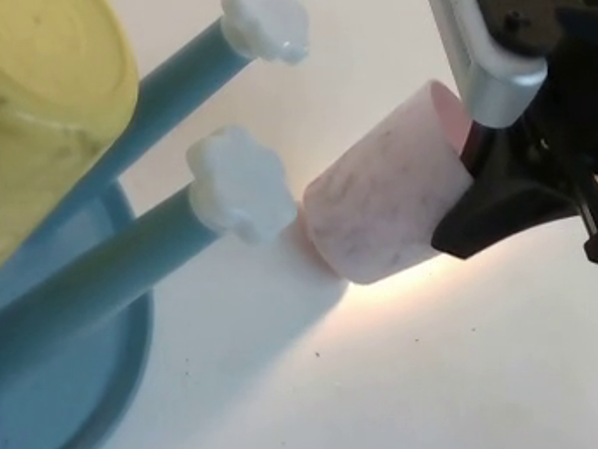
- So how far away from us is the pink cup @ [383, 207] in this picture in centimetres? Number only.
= 46.5
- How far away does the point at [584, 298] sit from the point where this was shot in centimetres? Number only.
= 72.5
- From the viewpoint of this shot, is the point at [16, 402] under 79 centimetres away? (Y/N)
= Y
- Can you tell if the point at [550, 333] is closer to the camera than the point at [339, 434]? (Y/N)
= N
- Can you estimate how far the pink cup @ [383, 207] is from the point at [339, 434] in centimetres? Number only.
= 10.2
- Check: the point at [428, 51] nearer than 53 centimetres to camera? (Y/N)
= N
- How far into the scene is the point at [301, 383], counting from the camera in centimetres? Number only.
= 45.5
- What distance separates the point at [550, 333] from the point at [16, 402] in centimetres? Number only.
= 40.2
